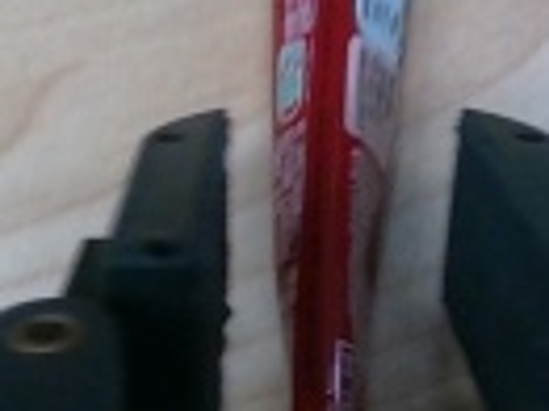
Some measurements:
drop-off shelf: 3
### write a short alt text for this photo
a shiny red item with printed labels sits between two dark gripper jaws above a pale wood-look surface.

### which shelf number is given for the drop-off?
shelf 3

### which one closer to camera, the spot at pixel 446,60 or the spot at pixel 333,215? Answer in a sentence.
Depth-wise, of the spot at pixel 446,60 and the spot at pixel 333,215, the nearer is the spot at pixel 333,215.

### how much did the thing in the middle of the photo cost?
i can't tell its price from the photo.

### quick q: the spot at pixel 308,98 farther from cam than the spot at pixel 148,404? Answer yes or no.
yes

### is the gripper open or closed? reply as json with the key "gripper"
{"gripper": "open"}

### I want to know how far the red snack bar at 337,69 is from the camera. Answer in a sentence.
The camera sees the red snack bar at 337,69 at a depth of 4.5in.

